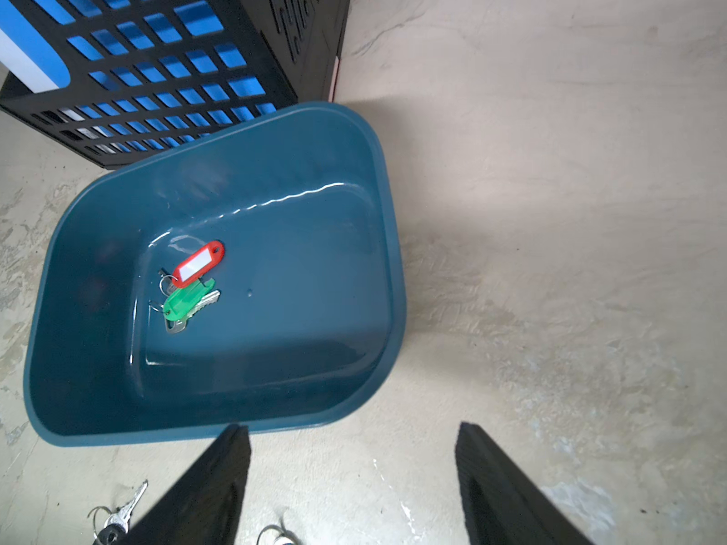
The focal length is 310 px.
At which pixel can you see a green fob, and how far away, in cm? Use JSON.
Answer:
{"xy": [185, 301], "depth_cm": 24.3}

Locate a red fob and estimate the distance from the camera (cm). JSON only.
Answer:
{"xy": [200, 263], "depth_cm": 24.8}

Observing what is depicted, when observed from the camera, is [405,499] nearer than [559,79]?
Yes

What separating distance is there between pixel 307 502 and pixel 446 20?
349 millimetres

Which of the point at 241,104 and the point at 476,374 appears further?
the point at 241,104

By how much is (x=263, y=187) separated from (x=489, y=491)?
0.225m

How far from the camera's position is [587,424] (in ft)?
0.544

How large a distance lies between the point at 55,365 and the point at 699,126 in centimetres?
43.5

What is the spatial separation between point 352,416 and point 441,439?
5.5cm

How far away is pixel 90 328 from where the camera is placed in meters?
0.228

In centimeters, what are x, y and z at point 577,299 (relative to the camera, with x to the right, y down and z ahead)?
(12.2, 1.4, 18.1)

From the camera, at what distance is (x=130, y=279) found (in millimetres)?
259

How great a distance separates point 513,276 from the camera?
0.192 metres

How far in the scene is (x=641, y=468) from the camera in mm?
157

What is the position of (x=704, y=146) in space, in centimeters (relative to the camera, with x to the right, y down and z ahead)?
(19.7, -6.8, 18.5)

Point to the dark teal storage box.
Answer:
[388, 235]

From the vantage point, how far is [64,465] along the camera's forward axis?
9.55 inches

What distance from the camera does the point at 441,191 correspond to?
0.714 feet

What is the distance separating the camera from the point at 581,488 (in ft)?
0.526

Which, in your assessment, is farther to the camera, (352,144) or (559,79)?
(559,79)
